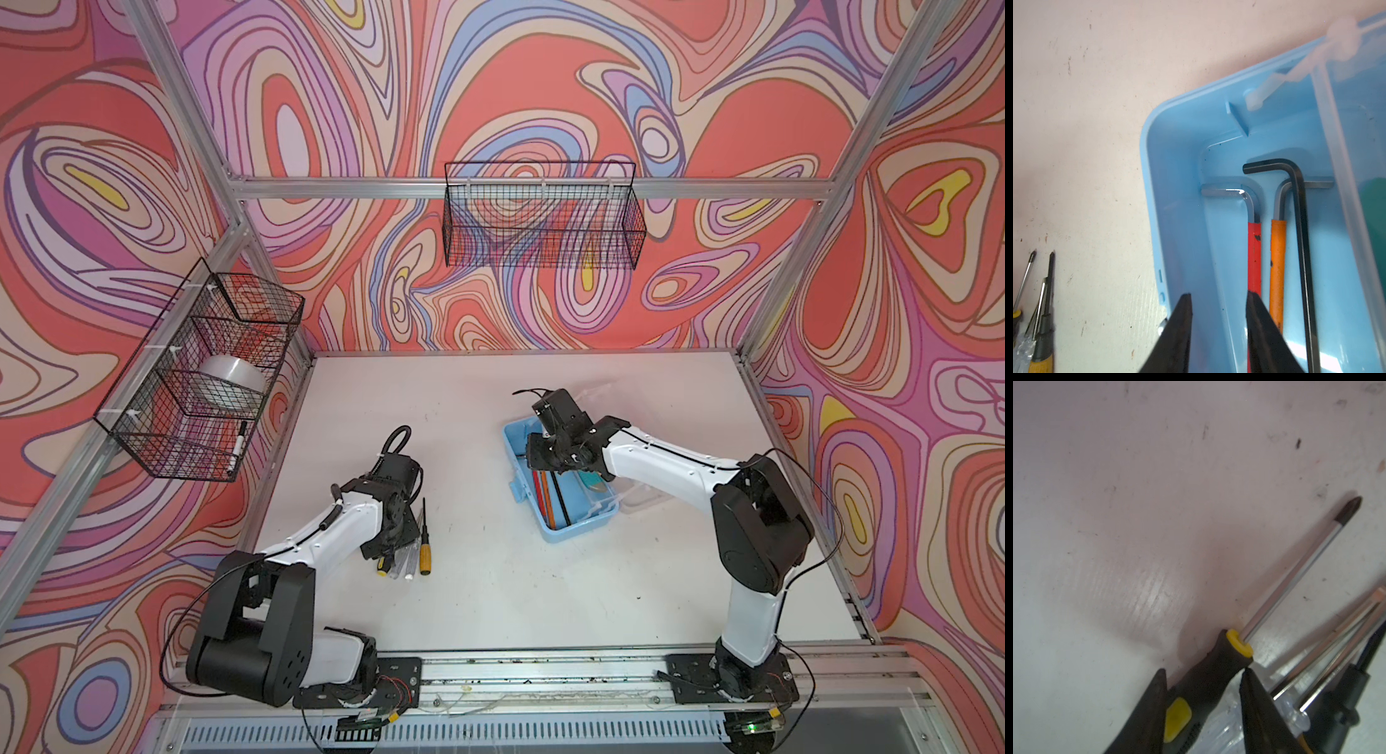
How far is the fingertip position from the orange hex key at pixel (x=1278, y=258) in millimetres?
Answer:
Around 82 mm.
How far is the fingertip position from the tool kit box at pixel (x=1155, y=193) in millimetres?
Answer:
Around 66 mm.
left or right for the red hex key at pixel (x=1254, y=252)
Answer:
Right.
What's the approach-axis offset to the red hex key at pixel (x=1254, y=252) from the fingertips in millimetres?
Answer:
Around 65 mm.
